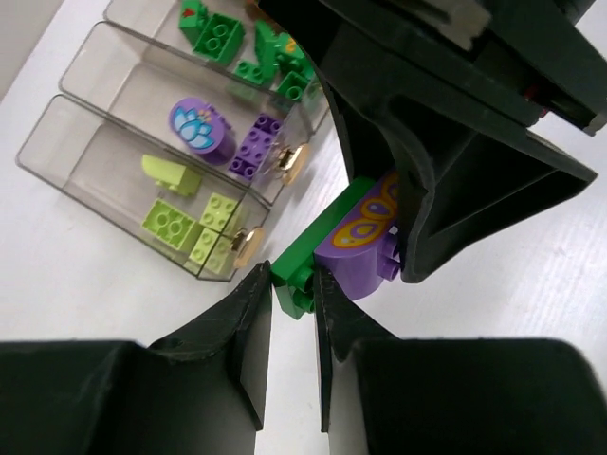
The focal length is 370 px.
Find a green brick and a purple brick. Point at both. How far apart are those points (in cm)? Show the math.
Green brick: at (172, 227), depth ~ 34.1 cm
Purple brick: at (266, 123), depth ~ 33.9 cm
Difference across the image ~ 12.9 cm
Depth difference = 34.1 - 33.9 = 0.2 cm
Distance = sqrt(difference across the image**2 + depth difference**2) = sqrt(12.9**2 + 0.2**2) = 12.9 cm
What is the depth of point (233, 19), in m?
0.363
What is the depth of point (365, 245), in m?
0.141
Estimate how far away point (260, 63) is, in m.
0.341
